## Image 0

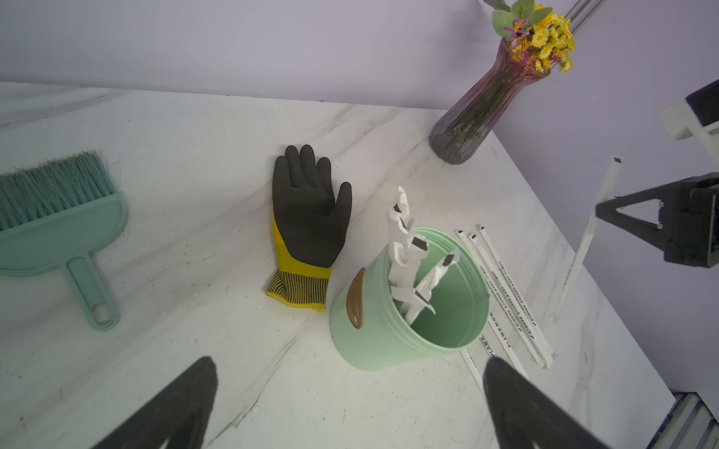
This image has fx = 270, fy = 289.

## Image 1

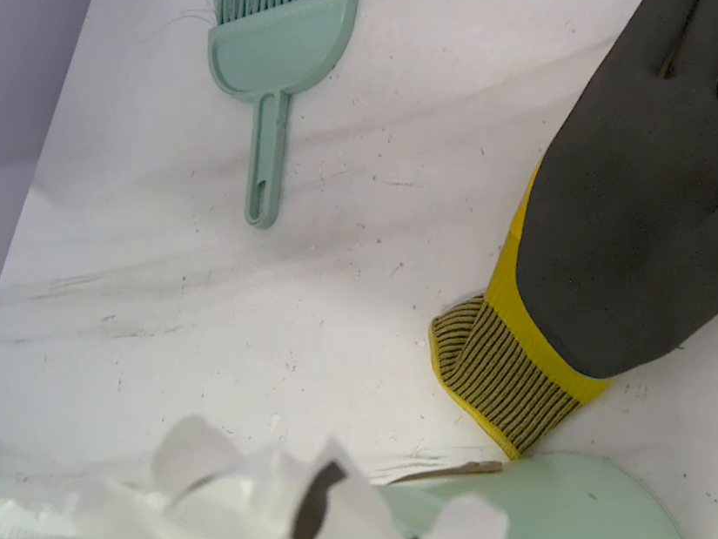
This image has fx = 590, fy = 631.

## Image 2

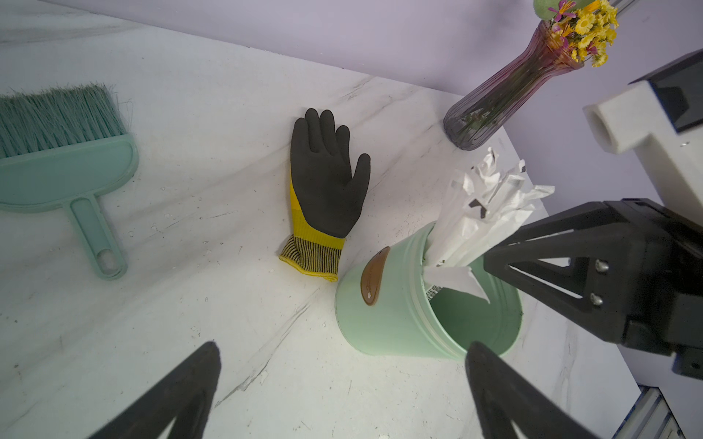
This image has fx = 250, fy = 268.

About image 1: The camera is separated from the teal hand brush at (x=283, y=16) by 39.8 centimeters.
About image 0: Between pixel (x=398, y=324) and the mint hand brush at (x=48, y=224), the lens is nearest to pixel (x=398, y=324).
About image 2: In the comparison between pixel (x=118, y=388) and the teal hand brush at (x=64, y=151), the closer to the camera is pixel (x=118, y=388).
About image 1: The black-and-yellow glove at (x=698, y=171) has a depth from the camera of 21.1 centimeters.
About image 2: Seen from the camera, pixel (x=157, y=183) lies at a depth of 26.6 centimeters.
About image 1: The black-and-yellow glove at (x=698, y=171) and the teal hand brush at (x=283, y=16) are 27.8 centimeters apart.
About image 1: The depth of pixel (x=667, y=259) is 20.9 centimeters.
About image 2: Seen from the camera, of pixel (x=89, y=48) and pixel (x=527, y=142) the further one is pixel (x=527, y=142).
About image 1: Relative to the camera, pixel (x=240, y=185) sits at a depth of 40.6 centimeters.
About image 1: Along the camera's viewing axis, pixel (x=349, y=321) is 33.1 centimeters out.
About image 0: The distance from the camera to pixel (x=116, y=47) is 35.4 centimeters.
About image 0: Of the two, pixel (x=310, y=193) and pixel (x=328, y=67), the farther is pixel (x=328, y=67).
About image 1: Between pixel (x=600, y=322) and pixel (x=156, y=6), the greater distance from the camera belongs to pixel (x=156, y=6).
